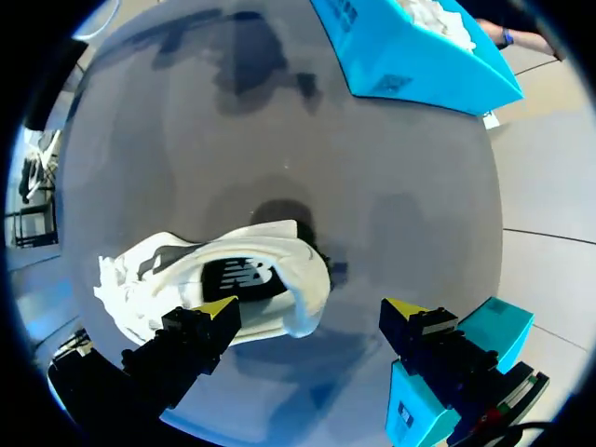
How much distance lies between the shoe at 215,280 and point 409,207, point to point (m)? Reply in plain English.
~0.241 m
Estimate the real-world distance between point 313,142 and point 431,286. Answer in m. Reply in plain English.
Just about 0.264 m.
If you measured straight from point 423,101 to point 320,165 with a ruler, what would you get (m)? Reply in plain English.
0.203 m or so.
between the shoe at 215,280 and point 409,207 which is further from camera
Reply in plain English.
Point 409,207 is further away.
what is distance of point 320,165 to the camera
Answer in m. Reply in plain English.
Roughly 0.210 m from the viewpoint.
Find the real distance, not the image one, between point 426,97 and point 388,355. Answer in m. Reply in plain English.
Best guess: 0.402 m.
Tell me how much more distant point 388,355 is than point 423,101. Answer in m. Reply in plain English.
Around 0.036 m, I think.
the depth at point 426,97 (m)? Reply in plain English.
Roughly 0.202 m from the viewpoint.
